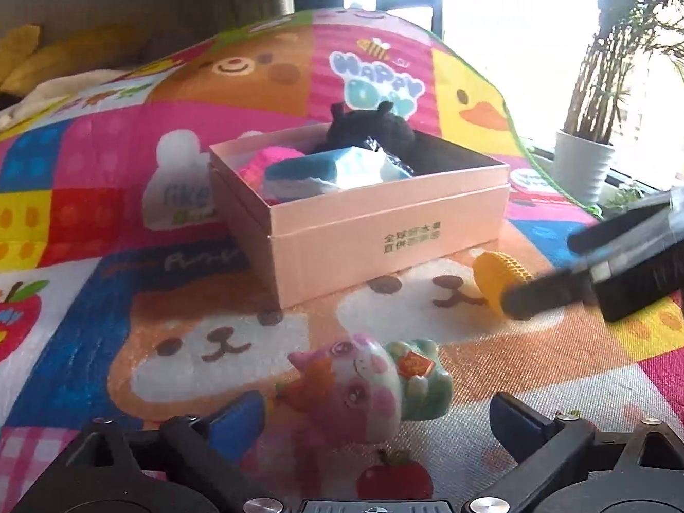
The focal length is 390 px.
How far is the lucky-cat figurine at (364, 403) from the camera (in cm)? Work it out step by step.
Physical size ~ 4.0 cm
Opposite edges: (364, 442), (366, 336)
Size in the image = sqrt((366 - 364)**2 + (442 - 336)**2) = 106 px
Depth = focal length * physical size / size in the image = 390 * 4.0 / 106 = 14.7 cm
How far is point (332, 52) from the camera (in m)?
0.424
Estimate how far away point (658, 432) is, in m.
0.075
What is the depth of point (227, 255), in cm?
28.9
